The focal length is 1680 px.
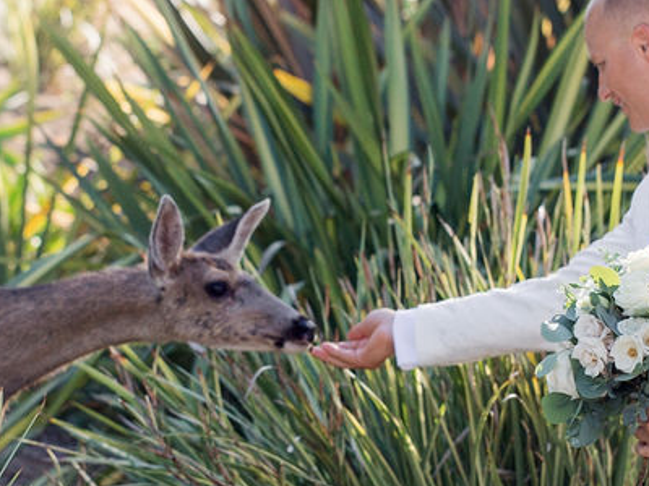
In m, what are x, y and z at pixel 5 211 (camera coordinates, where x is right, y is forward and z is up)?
(-1.54, 8.27, 0.15)

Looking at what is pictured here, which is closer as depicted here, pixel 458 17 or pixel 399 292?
pixel 399 292

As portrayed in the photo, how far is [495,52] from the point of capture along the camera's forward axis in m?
6.31

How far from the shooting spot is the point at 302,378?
454cm

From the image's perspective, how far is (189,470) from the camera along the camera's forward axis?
4.40m

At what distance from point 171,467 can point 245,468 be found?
25cm

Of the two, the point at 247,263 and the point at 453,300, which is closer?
the point at 453,300

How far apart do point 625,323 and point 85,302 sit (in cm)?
251

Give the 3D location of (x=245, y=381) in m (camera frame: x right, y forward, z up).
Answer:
(-0.23, 4.99, -0.41)

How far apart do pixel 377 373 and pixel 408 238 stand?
0.39 meters

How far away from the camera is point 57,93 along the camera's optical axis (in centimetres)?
1237

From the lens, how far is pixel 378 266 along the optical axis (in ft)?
17.9

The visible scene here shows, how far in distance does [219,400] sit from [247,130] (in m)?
2.79

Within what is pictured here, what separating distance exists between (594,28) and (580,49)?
2303mm

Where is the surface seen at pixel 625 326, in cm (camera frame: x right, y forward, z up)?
(58, 320, -16)

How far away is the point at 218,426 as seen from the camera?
466 cm

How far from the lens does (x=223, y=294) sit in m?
5.25

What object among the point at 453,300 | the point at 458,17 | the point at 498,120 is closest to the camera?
the point at 453,300

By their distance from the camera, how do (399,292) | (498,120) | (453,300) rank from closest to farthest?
1. (453,300)
2. (399,292)
3. (498,120)

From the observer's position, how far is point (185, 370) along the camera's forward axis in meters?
6.34

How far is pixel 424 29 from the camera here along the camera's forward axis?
25.6ft

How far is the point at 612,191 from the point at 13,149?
5683mm
